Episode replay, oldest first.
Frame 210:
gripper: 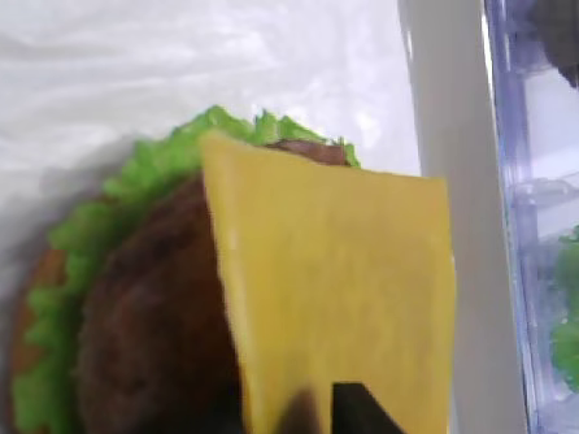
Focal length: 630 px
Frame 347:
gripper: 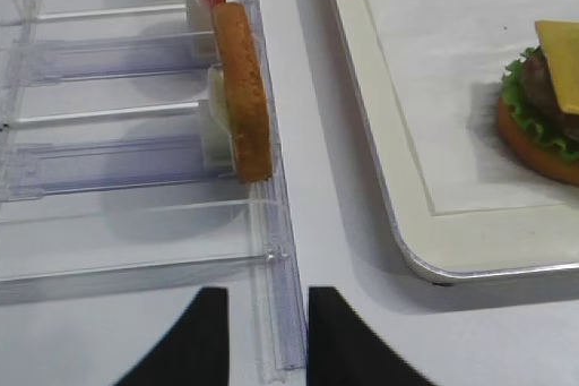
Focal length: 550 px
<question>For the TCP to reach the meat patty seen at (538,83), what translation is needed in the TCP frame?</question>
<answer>0.160 m right, 0.014 m up, 0.222 m forward.</answer>
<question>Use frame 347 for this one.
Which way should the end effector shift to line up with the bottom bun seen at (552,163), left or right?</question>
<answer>Right.</answer>
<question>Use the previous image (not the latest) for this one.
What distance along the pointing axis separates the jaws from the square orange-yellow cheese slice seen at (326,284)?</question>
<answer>0.011 m.</answer>
